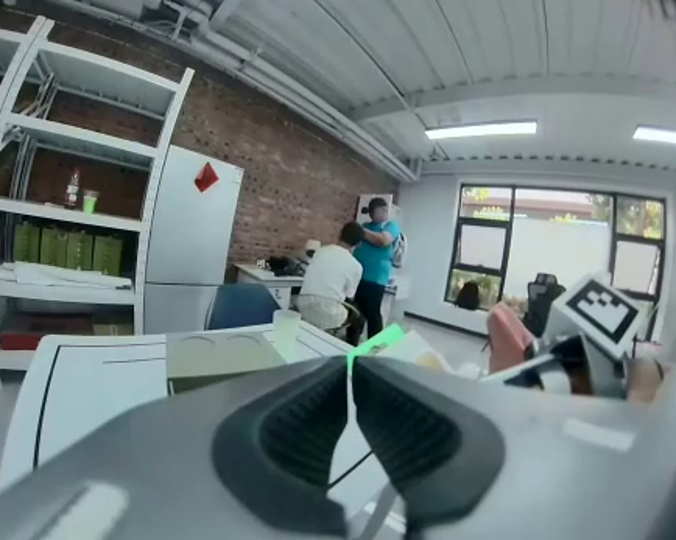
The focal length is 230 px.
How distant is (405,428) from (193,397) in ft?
0.263

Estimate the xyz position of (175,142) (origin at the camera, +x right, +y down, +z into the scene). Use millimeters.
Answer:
(-1394, -1041, 1579)

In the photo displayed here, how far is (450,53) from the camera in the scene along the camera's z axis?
1434 millimetres

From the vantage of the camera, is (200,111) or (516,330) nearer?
(516,330)

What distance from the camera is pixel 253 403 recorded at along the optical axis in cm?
7.8

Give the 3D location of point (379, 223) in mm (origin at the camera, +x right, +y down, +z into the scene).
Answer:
(459, -515, 2532)

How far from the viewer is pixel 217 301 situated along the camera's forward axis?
1.063 meters

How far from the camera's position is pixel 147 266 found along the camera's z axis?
3.968 feet

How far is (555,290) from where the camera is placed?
2339 mm

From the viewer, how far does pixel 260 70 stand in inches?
64.58

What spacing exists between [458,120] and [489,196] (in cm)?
171.6

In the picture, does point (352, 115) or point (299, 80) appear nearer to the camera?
point (299, 80)

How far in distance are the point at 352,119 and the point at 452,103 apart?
128.7cm

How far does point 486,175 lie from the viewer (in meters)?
3.435

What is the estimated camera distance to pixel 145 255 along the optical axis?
1.144m

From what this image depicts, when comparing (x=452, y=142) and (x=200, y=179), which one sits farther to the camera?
(x=452, y=142)

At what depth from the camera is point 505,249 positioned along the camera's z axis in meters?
3.480

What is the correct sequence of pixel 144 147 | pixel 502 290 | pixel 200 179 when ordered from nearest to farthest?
pixel 144 147 → pixel 200 179 → pixel 502 290

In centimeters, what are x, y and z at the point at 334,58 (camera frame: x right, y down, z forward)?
(-5.2, -209.8, 178.6)

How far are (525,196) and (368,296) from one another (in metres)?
3.316

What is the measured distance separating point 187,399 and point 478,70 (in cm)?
277.0

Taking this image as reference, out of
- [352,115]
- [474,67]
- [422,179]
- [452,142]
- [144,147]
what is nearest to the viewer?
[144,147]

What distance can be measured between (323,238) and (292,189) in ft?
2.658
